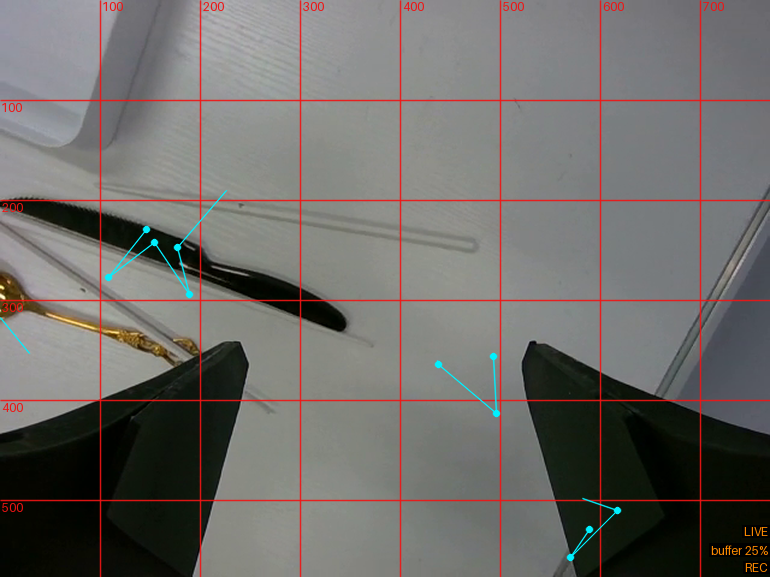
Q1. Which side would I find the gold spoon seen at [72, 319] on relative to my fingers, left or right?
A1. left

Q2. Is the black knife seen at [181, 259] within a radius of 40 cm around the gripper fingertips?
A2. yes

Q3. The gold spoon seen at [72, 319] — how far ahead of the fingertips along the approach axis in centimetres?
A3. 9.3 cm

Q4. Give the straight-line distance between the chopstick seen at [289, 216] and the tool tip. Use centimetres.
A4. 16.1 cm

